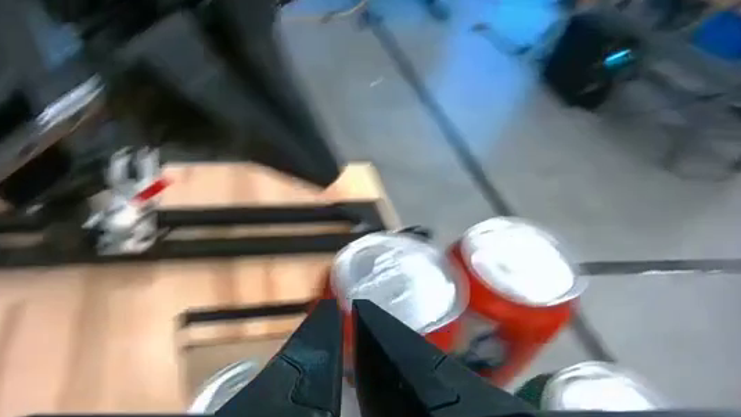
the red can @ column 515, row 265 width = 0.061m
